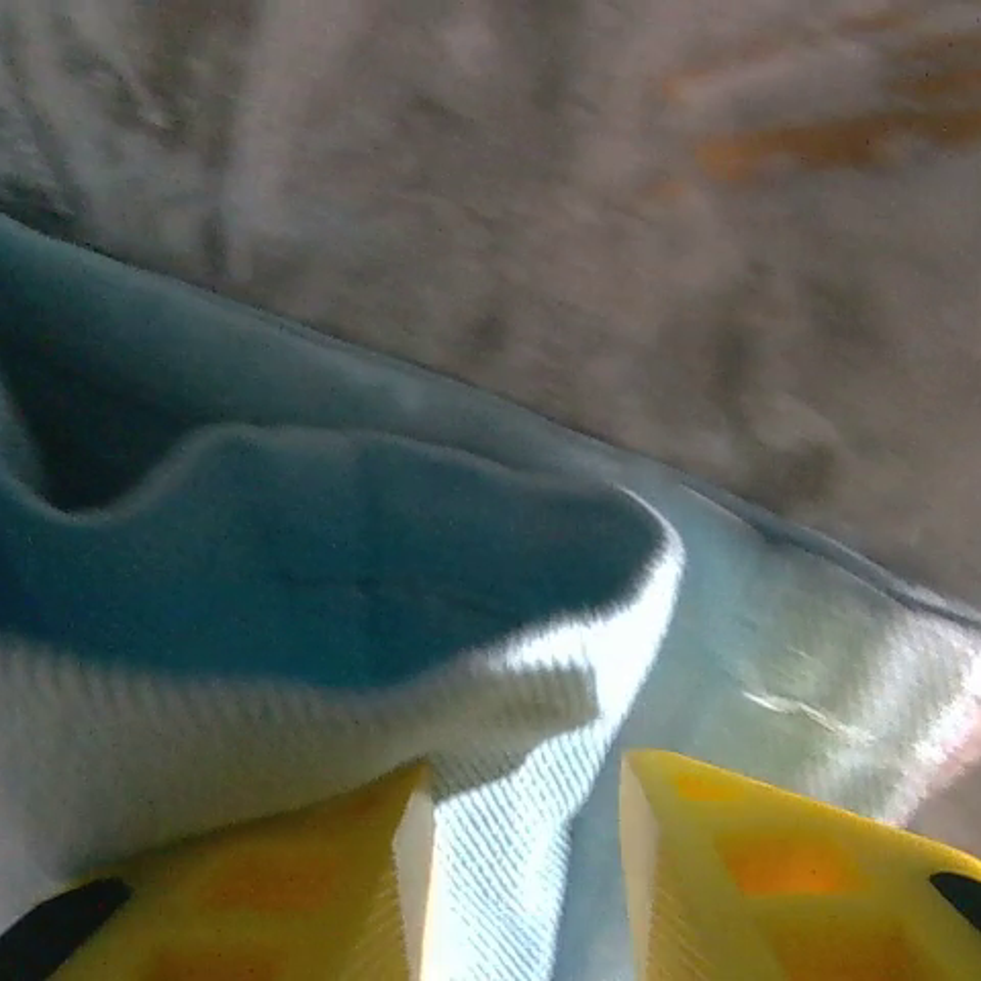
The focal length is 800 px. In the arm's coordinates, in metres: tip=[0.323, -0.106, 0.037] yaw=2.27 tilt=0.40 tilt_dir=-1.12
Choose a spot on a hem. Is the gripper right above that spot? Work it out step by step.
Hem: at (614, 638)
Going straight down, the gripper lands at: (543, 765)
Gap right in the picture ≈ 0.006 m
Gap up in the picture ≈ 0.015 m
Picture right, in the arm's axes = (cos(yaw), sin(yaw)) = (cos(2.27), sin(2.27)) = (-0.644, 0.765)
Picture up, in the arm's axes = (-sin(yaw), cos(yaw)) = (-0.765, -0.644)
Move = gap right × picture right + gap up × picture up = 0.006 × (-0.644, 0.765) + 0.015 × (-0.765, -0.644) = (-0.015, -0.005) m
Target = tip + move = (0.323, -0.106) + (-0.015, -0.005) = (0.308, -0.111) m
Distance to move = √((-0.015)² + (-0.005)²) = 0.016 m
Lined up (within 0.02 m)? 0.016 < 0.02, so yes
